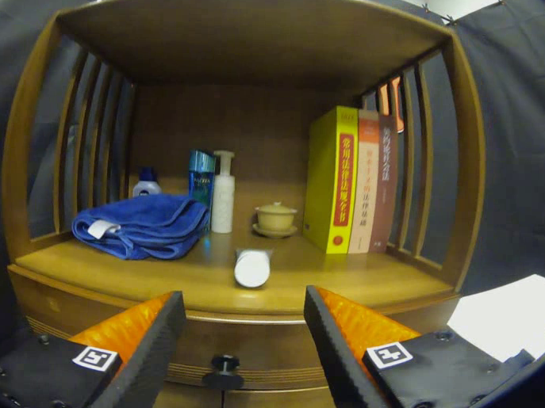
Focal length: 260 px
(1) Which is nearest the camera out of the white pump bottle and the point at (363, 342)? Tell me briefly.
Solution: That's the point at (363, 342).
(2) Tell me the distance from the viewpoint to the countertop at (177, 275). Roughly is fine. Tell me briefly.
Solution: Close to 29cm.
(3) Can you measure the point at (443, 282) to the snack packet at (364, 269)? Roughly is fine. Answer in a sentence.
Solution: This image doesn't seem to have a snack packet in it.
